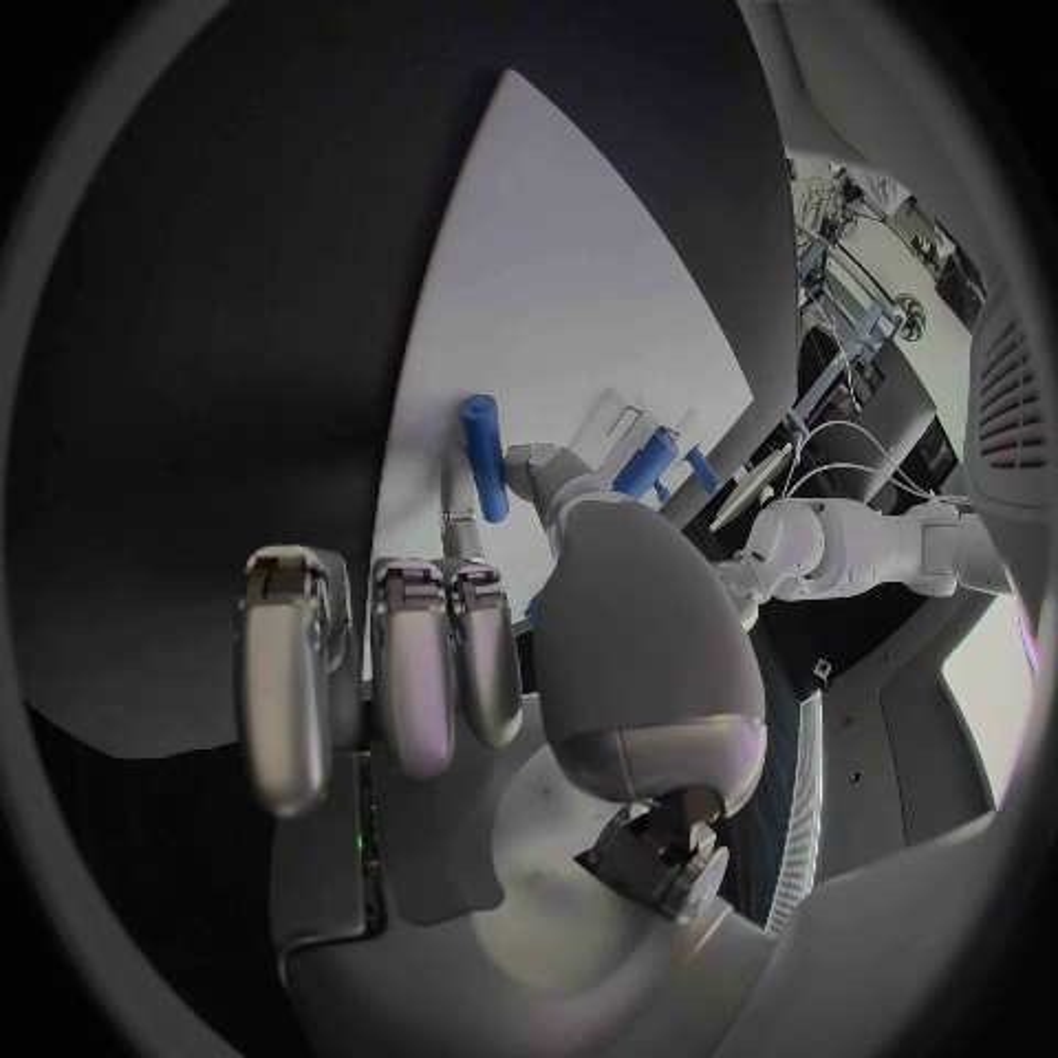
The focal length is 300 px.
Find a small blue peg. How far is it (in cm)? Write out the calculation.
Pixel: (481, 452)
Endpoints: (477, 395), (492, 522)
Size in pixels = √((492 − 477)² + (522 − 395)²) = 128 px
Actual size ≈ 5.2 cm
Distance from the camera = focal length × actual size / size in pixels = 300 × 5.2 / 128 = 12.2 cm
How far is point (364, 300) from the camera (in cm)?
7.1
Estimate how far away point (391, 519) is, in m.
0.14
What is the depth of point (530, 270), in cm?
8.7
